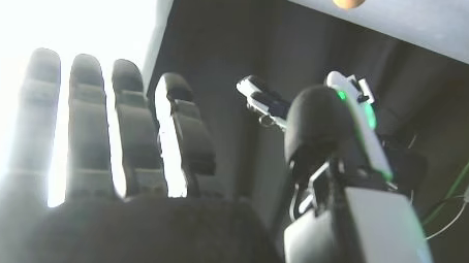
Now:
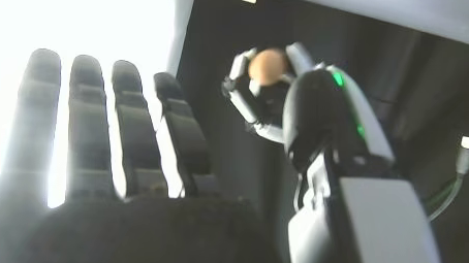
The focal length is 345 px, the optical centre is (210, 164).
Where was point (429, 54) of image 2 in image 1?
[404, 60]
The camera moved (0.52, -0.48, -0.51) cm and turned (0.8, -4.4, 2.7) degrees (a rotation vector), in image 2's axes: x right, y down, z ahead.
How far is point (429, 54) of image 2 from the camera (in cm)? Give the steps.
In image 1: (404, 60)
Lens distortion: small
Corrected for the turn = (404, 60) rotated by (-0.8, 4.4, -2.7) degrees = (434, 50)
Shift in x = 434 - 429 = 5 px, too small to triangulate
Depth ≈ 84.3 cm
